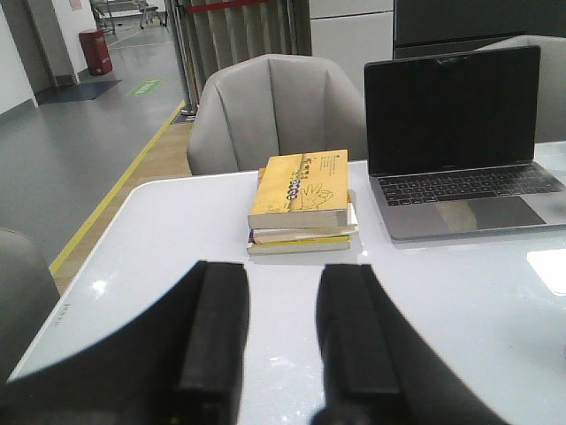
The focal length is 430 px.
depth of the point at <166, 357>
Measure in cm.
Approximately 7.3 centimeters.

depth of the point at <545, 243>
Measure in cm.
Approximately 60.4 centimeters.

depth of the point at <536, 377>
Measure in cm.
Approximately 42.6 centimeters.

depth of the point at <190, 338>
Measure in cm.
Approximately 8.3 centimeters.

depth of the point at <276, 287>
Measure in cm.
Approximately 58.5 centimeters.

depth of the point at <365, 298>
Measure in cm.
Approximately 9.6 centimeters.

